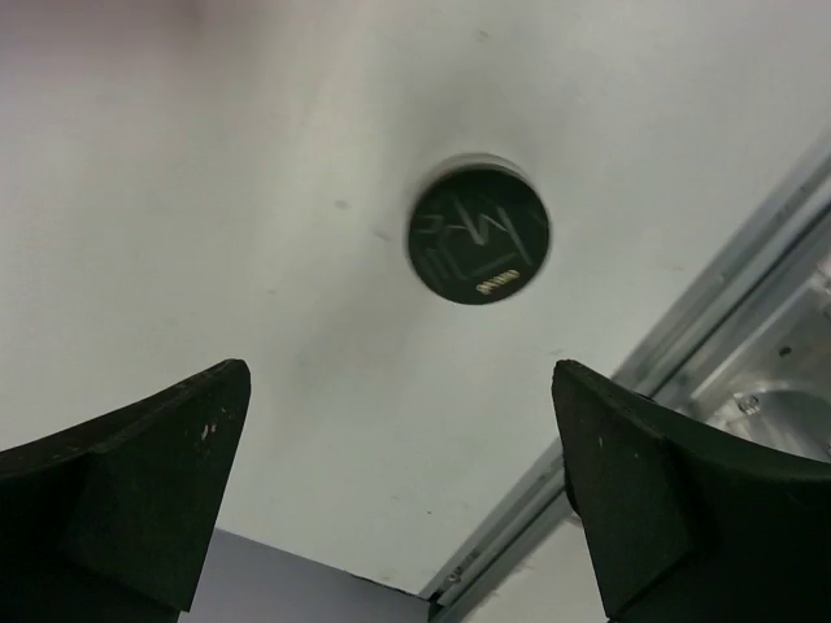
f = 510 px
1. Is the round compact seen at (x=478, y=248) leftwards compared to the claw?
no
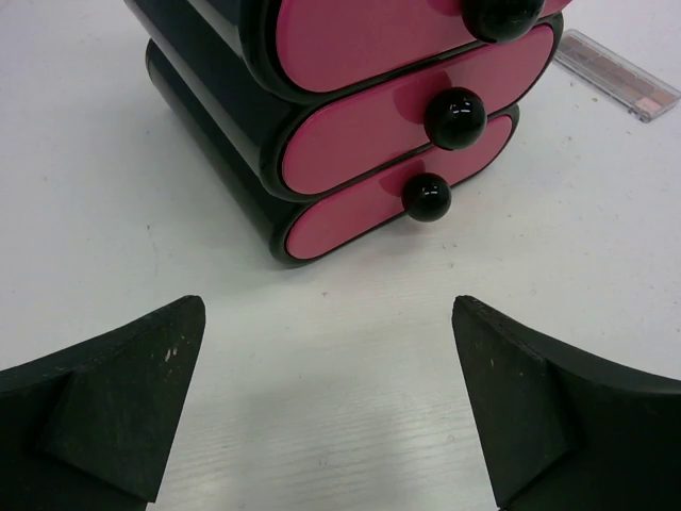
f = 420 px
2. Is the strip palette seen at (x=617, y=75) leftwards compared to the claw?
no
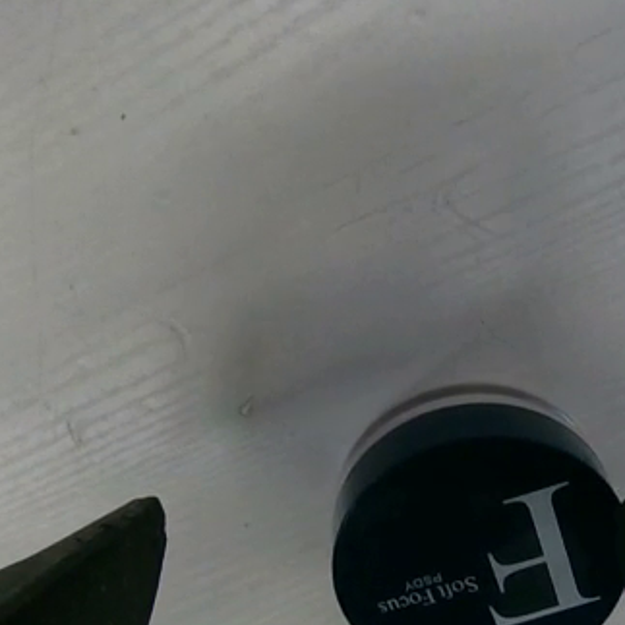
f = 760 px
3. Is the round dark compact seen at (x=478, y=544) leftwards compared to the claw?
no
